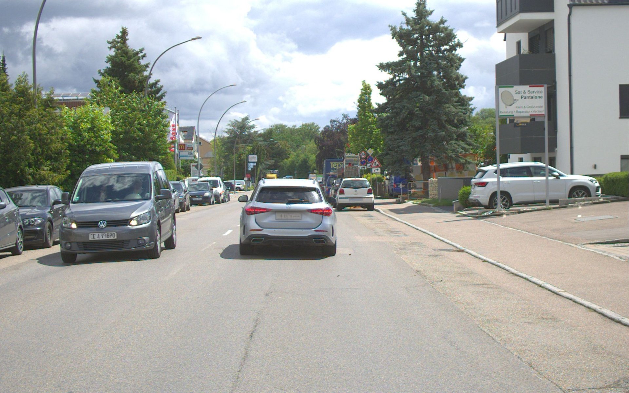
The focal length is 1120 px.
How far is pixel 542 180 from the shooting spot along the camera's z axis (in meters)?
37.0

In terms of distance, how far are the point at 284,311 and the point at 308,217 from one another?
735 cm

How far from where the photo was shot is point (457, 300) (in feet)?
45.2

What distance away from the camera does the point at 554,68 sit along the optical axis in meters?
46.7

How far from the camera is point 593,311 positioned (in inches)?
499

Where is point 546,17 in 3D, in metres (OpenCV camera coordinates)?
(9.74, -7.23, 46.77)

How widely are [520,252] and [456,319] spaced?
32.4 ft

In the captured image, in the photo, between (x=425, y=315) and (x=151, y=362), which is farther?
(x=425, y=315)

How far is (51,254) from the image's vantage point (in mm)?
22341

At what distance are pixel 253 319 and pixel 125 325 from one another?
54.6 inches

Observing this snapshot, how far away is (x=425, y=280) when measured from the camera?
16.3 meters

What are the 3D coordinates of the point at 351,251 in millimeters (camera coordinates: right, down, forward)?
(783, 1172, 22484)

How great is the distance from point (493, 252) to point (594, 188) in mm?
16391

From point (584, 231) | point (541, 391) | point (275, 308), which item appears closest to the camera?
point (541, 391)

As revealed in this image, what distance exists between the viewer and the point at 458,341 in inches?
409

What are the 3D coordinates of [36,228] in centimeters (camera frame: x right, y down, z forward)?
(-597, 76, 2425)

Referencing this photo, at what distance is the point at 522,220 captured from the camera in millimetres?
32792

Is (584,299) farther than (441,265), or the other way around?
(441,265)

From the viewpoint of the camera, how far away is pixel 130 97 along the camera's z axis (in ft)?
217

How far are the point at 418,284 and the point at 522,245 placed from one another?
815 centimetres

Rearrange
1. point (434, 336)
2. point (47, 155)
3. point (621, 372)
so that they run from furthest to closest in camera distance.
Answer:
point (47, 155)
point (434, 336)
point (621, 372)

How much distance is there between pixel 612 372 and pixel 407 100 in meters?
56.8

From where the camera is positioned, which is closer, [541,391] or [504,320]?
[541,391]
